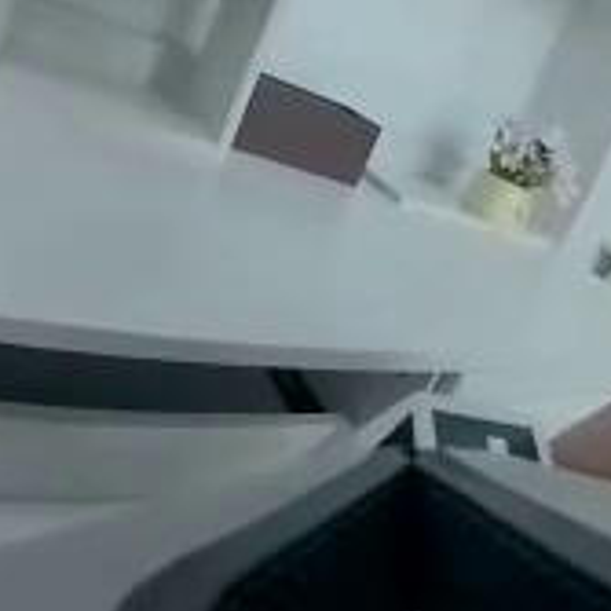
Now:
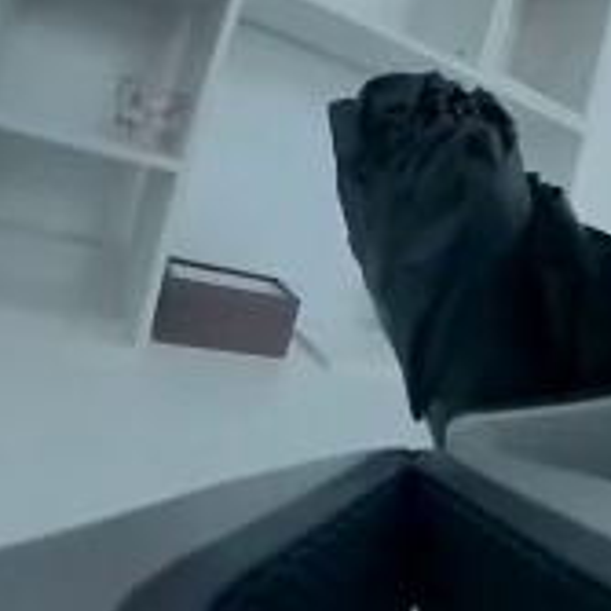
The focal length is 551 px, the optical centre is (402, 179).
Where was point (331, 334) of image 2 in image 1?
[401, 175]
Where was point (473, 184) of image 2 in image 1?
moved
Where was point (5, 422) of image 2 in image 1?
[100, 191]
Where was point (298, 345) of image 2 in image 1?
[368, 180]
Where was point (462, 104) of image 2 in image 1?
moved
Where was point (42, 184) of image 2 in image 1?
out of view
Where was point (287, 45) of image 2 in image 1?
out of view
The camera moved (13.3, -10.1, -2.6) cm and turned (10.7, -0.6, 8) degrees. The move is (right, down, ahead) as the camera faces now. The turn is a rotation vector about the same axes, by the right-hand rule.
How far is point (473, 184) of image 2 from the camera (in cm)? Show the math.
Match in image 1: it moved, so can't triangulate
Estimated depth ≈ 20.2 cm
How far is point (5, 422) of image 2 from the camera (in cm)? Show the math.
Match in image 1: (100, 191)
Lens distortion: too large to triangulate
Estimated depth ≈ 39.8 cm
